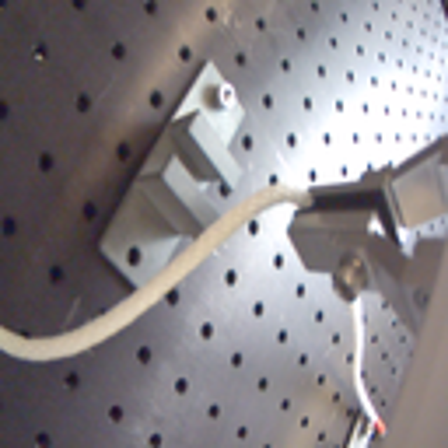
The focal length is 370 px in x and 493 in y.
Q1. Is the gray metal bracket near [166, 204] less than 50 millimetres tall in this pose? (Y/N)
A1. Y

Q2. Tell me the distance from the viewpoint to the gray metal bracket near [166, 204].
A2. That's 150 millimetres.

